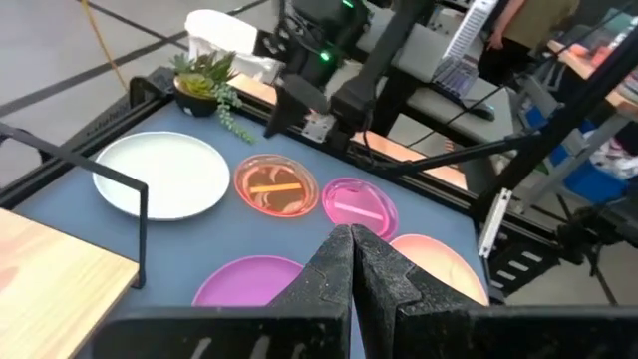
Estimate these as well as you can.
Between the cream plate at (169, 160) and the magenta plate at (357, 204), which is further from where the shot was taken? the magenta plate
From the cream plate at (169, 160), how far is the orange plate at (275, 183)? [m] 0.189 metres
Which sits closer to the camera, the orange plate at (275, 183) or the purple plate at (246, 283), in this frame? the purple plate
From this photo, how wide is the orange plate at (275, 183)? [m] 0.160 metres
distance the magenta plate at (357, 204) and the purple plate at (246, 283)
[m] 0.284 metres
